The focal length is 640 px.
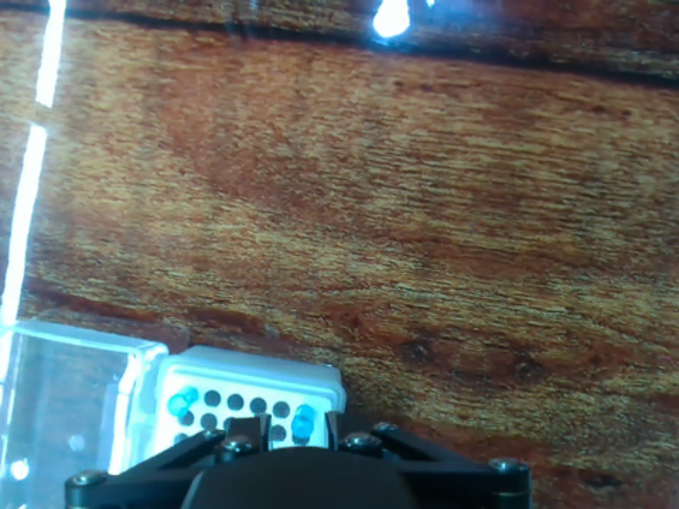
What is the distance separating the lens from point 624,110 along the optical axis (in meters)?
0.34

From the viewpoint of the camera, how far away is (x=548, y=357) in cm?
34.4

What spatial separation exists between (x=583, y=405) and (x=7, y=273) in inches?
12.51

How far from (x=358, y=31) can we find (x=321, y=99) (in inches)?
1.62

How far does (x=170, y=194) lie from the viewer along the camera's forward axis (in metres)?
0.34

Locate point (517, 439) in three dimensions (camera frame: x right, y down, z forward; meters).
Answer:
(0.093, 0.097, 0.344)

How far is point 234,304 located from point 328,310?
0.169 ft

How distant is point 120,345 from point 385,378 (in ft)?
0.47

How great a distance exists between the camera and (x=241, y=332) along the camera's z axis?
13.57 inches

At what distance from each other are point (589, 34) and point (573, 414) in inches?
7.89

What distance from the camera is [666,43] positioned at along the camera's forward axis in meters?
0.34

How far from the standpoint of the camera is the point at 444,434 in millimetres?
344

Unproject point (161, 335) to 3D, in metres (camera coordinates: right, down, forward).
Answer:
(-0.097, 0.044, 0.345)

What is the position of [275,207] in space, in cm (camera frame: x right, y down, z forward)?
(-3.5, -2.6, 34.5)

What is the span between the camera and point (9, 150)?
1.131 feet

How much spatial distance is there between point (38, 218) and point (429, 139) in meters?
0.22

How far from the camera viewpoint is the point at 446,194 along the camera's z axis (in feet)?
1.13

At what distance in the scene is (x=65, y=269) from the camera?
1.131 ft
